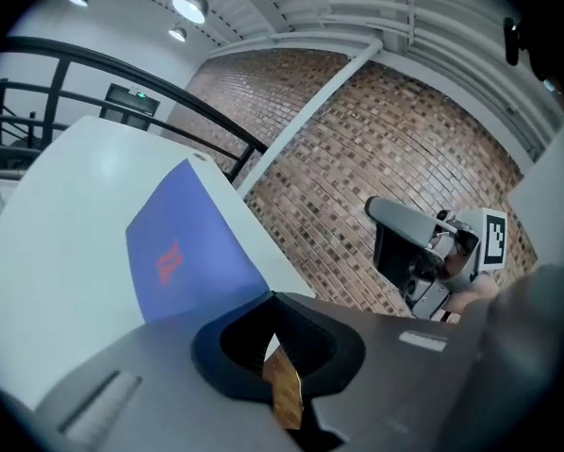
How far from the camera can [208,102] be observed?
6.660ft

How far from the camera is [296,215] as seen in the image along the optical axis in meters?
1.145

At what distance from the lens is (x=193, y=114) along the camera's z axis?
7.615 feet

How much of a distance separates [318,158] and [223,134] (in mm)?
1427

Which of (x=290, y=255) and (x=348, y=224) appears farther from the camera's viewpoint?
(x=290, y=255)

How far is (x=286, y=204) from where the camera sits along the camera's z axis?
1.191m

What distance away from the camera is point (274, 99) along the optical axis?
128.8cm

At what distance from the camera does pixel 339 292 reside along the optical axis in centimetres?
96.1

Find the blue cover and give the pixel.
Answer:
(185, 254)

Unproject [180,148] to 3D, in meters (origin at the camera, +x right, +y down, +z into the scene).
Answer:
(-0.442, -0.343, 0.497)

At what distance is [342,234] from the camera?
97.3 centimetres

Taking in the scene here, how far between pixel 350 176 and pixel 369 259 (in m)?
0.594

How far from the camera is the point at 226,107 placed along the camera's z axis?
5.601 ft

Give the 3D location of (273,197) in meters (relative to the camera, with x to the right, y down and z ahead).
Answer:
(-0.079, -0.253, 1.254)

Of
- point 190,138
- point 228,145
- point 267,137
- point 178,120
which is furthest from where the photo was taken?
point 178,120

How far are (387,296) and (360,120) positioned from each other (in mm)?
1310

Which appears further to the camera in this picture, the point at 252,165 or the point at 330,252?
the point at 252,165

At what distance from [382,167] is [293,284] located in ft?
3.250
